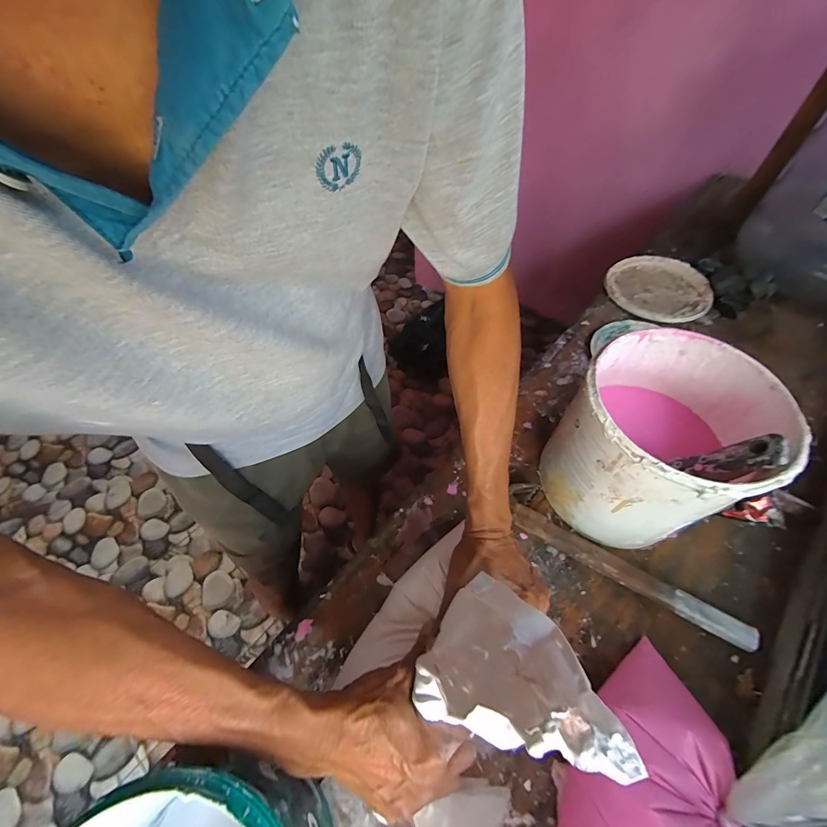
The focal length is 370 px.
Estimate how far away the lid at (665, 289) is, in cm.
70.4
